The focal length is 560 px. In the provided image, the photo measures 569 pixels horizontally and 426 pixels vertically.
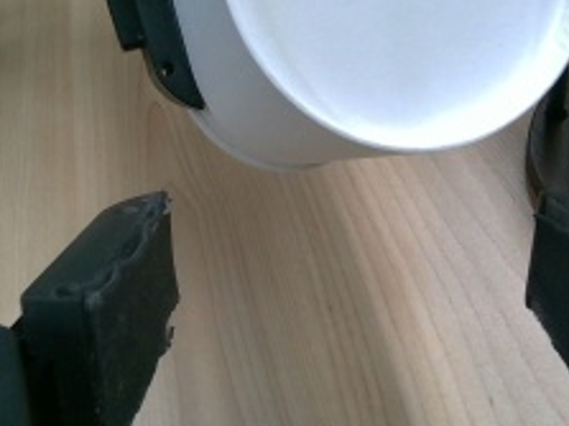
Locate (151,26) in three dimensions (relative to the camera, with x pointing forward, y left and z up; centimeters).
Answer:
(13.0, 3.1, 4.4)

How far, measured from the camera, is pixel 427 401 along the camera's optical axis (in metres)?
0.187

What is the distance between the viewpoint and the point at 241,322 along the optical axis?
0.721ft

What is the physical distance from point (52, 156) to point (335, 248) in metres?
0.167

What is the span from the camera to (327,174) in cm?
24.8

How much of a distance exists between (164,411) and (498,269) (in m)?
0.135

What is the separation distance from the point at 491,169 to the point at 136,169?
0.550 feet

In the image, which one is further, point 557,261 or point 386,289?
point 386,289

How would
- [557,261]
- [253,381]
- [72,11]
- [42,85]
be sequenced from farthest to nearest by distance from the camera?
[72,11], [42,85], [253,381], [557,261]

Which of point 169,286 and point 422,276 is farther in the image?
point 422,276

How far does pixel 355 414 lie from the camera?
0.191 metres

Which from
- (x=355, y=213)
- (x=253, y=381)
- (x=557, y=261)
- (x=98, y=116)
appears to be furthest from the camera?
(x=98, y=116)

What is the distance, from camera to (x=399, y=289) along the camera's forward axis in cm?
21.1

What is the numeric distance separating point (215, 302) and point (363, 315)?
0.199ft

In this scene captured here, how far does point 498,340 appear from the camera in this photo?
192 millimetres

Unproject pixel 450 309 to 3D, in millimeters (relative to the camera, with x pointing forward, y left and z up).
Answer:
(202, -61, -36)

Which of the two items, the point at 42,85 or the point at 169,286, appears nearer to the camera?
the point at 169,286

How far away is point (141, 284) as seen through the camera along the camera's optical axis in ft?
0.266

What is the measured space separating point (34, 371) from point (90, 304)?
0.011 m

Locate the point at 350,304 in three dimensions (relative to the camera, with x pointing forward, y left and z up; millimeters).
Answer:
(213, -26, -35)

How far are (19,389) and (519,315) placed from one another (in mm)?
176

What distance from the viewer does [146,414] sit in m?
0.210

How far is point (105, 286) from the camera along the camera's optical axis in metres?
0.070
